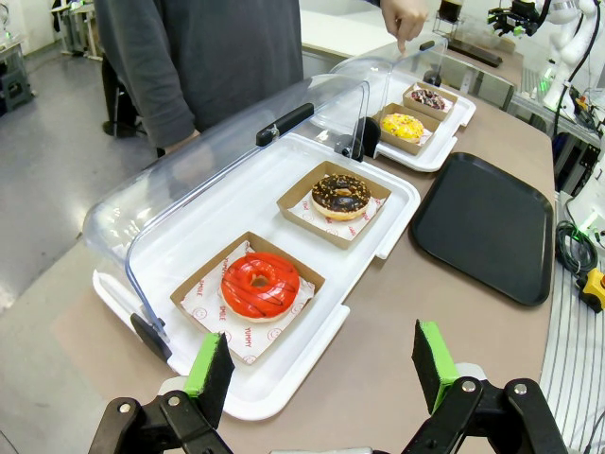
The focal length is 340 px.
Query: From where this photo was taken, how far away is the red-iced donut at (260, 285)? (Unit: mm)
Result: 412 millimetres
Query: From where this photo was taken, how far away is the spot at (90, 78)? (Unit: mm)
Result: 2883 millimetres
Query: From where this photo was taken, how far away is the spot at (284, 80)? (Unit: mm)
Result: 707 millimetres
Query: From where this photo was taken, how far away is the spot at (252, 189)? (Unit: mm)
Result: 561 millimetres
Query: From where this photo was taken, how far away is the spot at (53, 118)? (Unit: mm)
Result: 2323 millimetres
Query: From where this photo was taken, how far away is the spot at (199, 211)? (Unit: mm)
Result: 519 millimetres
